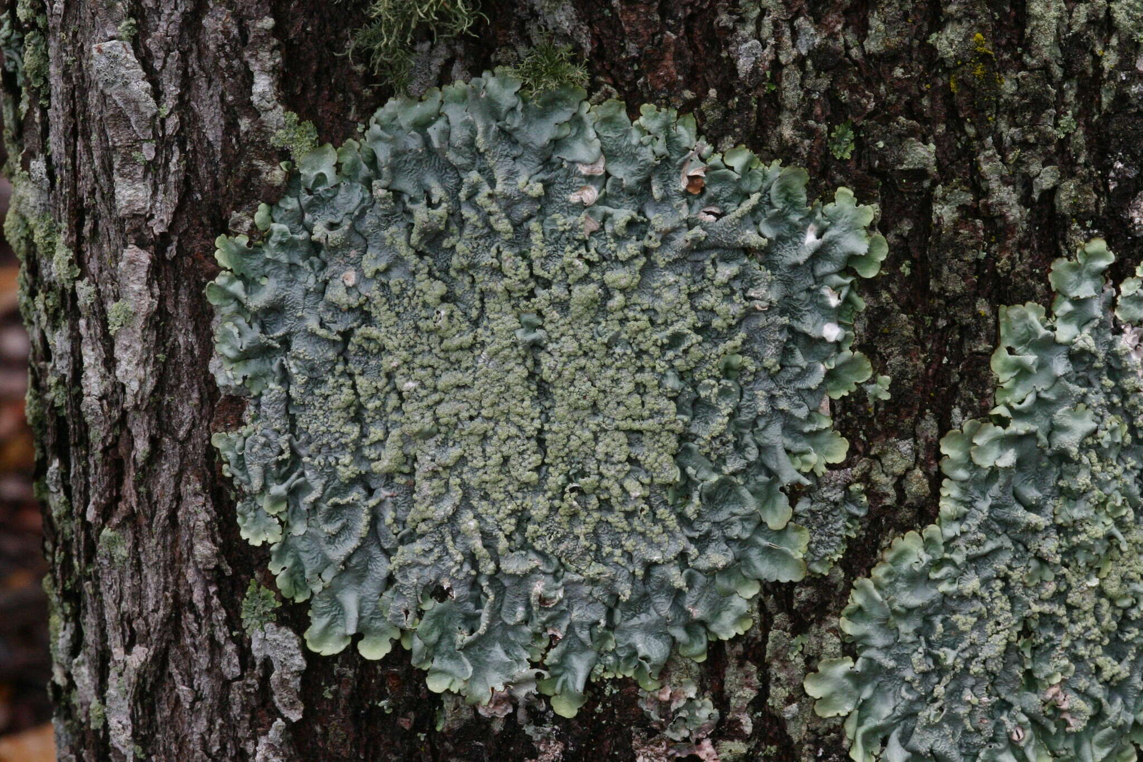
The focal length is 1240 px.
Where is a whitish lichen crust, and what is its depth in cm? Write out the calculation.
Position in the image: (536, 386)
Opposite edges: (230, 469), (874, 272)
Size in the image = sqrt((874 - 230)^2 + (469 - 272)^2) = 673 px
Actual size: about 12.5 cm
Distance from the camera = focal length * actual size / size in the image = 1240 * 12.5 / 673 = 23.0 cm
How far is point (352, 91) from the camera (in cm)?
23.0
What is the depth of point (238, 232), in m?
0.234
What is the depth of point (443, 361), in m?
0.231
